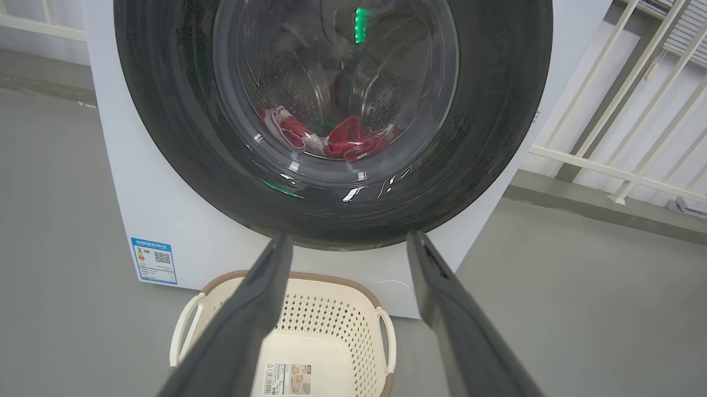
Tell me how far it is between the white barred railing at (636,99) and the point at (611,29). 32.8 cm
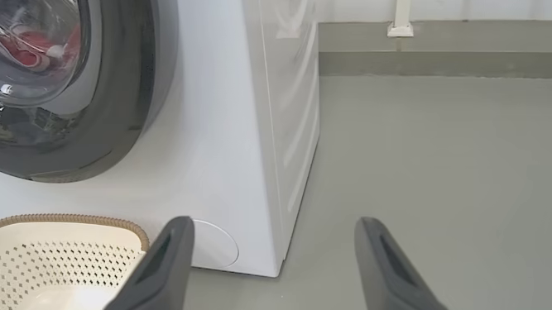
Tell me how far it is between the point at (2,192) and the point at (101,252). 19.1 cm
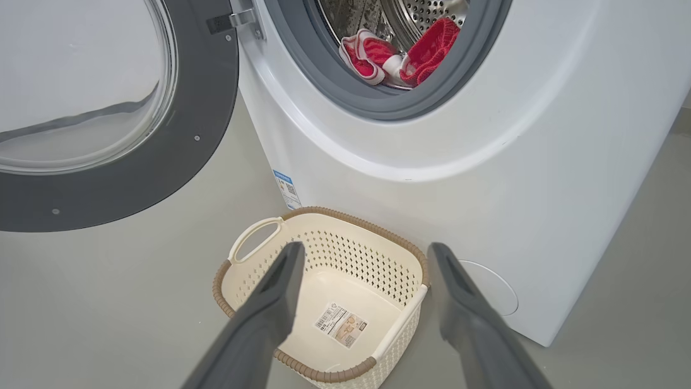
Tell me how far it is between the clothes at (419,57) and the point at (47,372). 79.5 cm
